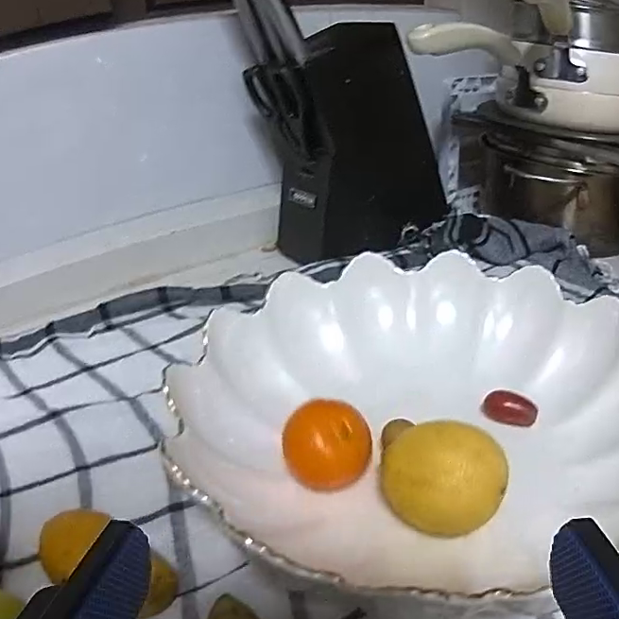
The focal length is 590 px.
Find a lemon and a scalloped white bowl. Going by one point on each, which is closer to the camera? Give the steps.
Lemon: pixel (443, 475), depth ≈ 25.9 cm
Scalloped white bowl: pixel (422, 343), depth ≈ 40.6 cm
Compare the depths: 25.9 < 40.6
Answer: lemon
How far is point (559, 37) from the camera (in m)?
0.489
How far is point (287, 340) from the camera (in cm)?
38.1
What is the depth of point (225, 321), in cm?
35.2
